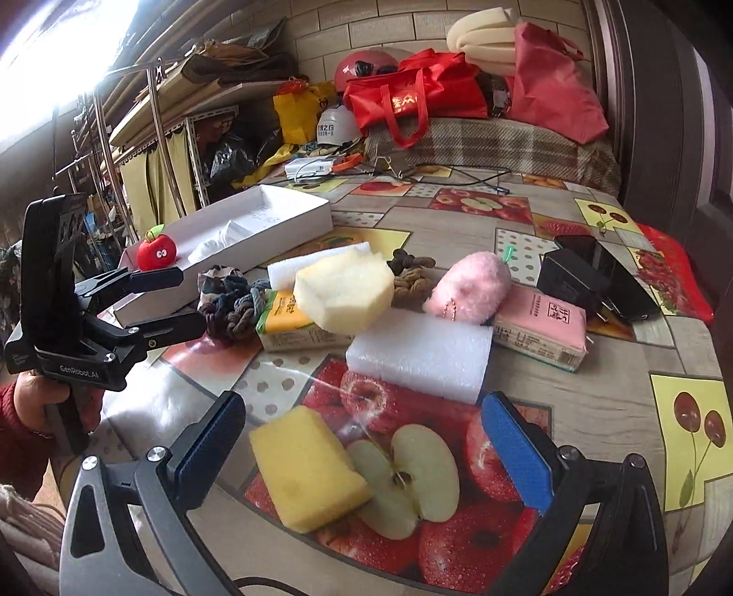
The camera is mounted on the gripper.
**Question:** Moving the pink tissue pack only sideways to close the gap with the yellow sponge, does it go left or right?
**Answer:** Left.

**Question:** Taking image rows numbered from the top, is the row of the pink tissue pack minus the row of the yellow sponge positive or negative?
**Answer:** Negative.

**Question:** Suppose a robot labels objects in order along a horizontal pass, and the pink tissue pack gets an earlier label than the white foam block near <418, 352>. Did it start at the left or right?
**Answer:** Right.

**Question:** Which of the pink tissue pack or the yellow sponge would a wiper moving downward from the image's top border reach sooner?
**Answer:** The pink tissue pack.

**Question:** Would the yellow sponge have to move rightward in the image to sit directly above or below the pink plush toy?
**Answer:** Yes.

